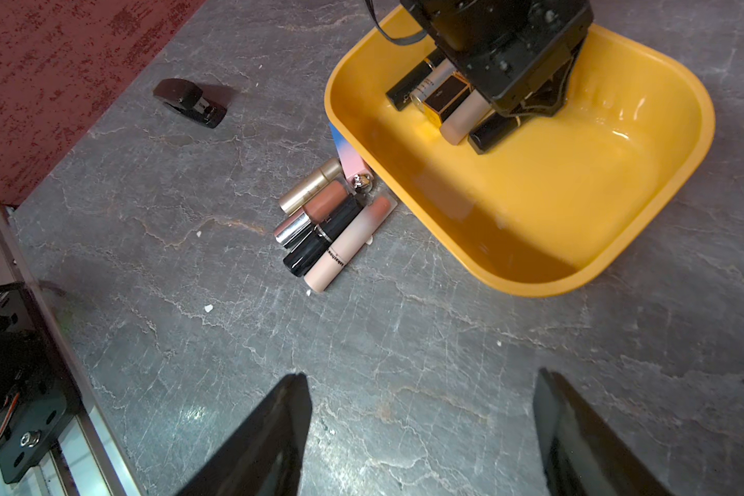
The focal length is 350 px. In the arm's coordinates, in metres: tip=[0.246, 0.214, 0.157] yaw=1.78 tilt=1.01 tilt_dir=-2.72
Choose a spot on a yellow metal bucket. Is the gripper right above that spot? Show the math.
Yellow metal bucket: at (536, 210)
Where the gripper would land: (492, 403)
Error right in the image ≈ 0.043 m
Error up in the image ≈ 0.116 m
Image right, in the arm's axes = (cos(yaw), sin(yaw)) = (cos(1.78), sin(1.78)) = (-0.208, 0.978)
Image up, in the arm's axes = (-sin(yaw), cos(yaw)) = (-0.978, -0.208)
Move = error right * image right + error up * image up = 0.043 * (-0.208, 0.978) + 0.116 * (-0.978, -0.208) = (-0.122, 0.018) m
Goal = tip + move = (0.246, 0.214) + (-0.122, 0.018) = (0.124, 0.232) m
Distance to move = sqrt((-0.122)^2 + 0.018^2) = 0.123 m
Lined up (within 0.02 m)? 0.123 >= 0.02, so no
